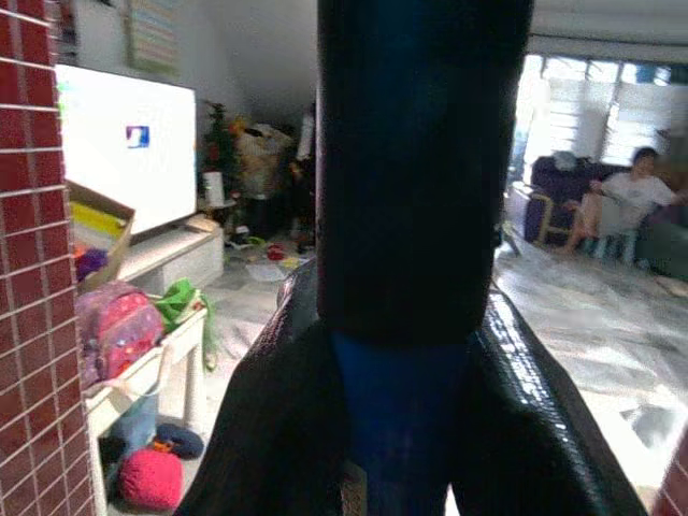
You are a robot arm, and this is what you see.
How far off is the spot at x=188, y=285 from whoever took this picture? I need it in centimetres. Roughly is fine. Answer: Approx. 127 centimetres.
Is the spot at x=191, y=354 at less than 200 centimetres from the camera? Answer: Yes.
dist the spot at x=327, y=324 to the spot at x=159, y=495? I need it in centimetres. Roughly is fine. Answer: Approx. 124 centimetres.
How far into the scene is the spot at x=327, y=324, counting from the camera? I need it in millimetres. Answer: Approx. 63 millimetres.
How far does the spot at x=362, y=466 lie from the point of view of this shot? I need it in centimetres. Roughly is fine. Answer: Approx. 7 centimetres.
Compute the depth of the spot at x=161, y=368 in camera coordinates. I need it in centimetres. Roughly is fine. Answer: Approx. 104 centimetres.
